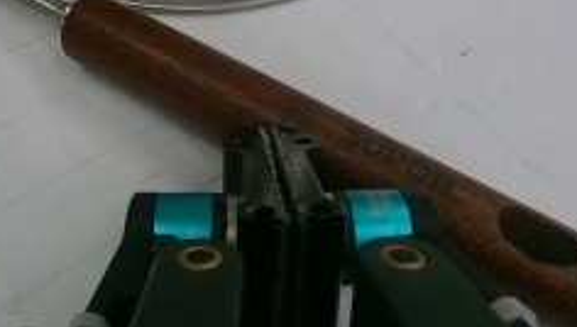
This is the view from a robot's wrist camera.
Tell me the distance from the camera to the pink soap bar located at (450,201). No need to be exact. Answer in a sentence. I don't see a pink soap bar.
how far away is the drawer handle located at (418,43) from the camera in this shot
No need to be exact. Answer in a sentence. I don't see any drawer handle in this image.
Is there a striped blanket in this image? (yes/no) No.
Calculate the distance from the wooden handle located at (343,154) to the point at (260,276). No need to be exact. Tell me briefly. Roughly 3 centimeters in a straight line.
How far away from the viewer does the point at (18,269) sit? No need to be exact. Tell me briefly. Looks like 10 centimeters.
